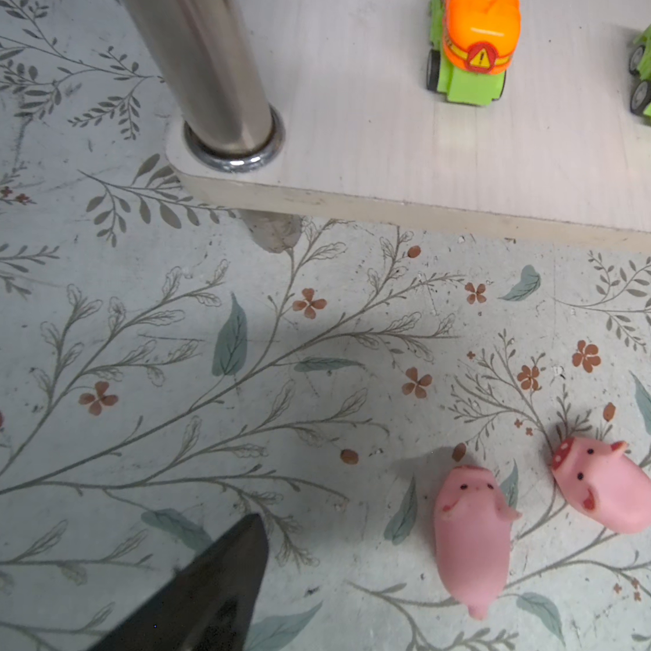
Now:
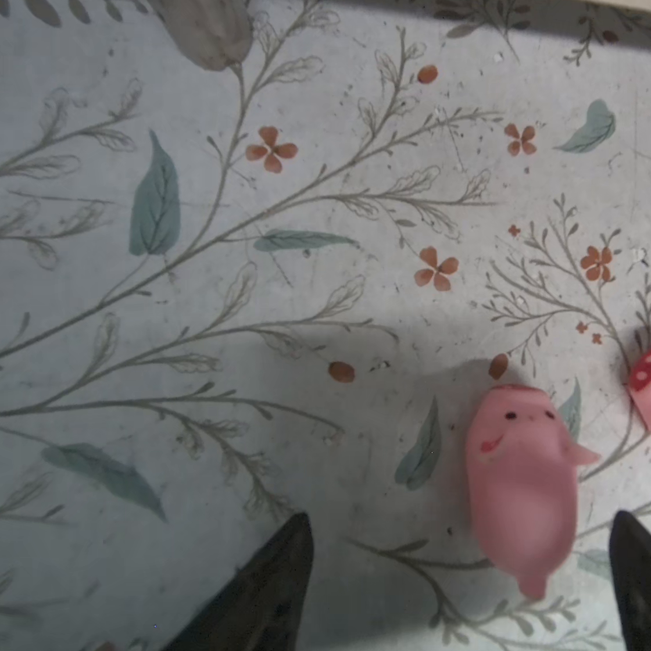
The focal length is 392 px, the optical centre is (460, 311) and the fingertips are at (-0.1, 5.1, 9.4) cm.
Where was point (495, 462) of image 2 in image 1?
[451, 520]
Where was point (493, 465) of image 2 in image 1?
[450, 522]
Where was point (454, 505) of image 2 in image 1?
[425, 557]
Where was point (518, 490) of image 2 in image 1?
[467, 541]
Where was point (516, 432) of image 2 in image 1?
[466, 498]
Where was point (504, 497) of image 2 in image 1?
[457, 546]
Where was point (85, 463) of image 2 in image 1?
[170, 523]
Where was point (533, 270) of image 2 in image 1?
[484, 383]
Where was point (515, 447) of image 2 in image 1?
[465, 509]
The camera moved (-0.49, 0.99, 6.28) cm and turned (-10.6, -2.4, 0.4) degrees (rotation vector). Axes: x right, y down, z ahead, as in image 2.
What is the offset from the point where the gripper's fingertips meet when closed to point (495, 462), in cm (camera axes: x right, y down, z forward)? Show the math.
In image 1: (451, 520)
Lens distortion: small, but non-square pixels can throw off triangulation
Depth by eye ≈ 10.1 cm
Right of the camera ≈ 0.9 cm
Down from the camera ≈ 3.6 cm
Offset = (right, down, depth) - fingertips = (0.9, 3.6, 10.1) - (-0.1, 5.1, 9.4) = (1.0, -1.5, 0.7) cm
Between the fingers? maybe
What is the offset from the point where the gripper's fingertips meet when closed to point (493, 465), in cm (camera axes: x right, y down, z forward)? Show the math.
In image 1: (450, 522)
Lens distortion: small, but non-square pixels can throw off triangulation
Depth by eye ≈ 10.1 cm
Right of the camera ≈ 0.9 cm
Down from the camera ≈ 3.7 cm
Offset = (right, down, depth) - fingertips = (0.9, 3.7, 10.1) - (-0.1, 5.1, 9.4) = (1.0, -1.4, 0.7) cm
Between the fingers? maybe
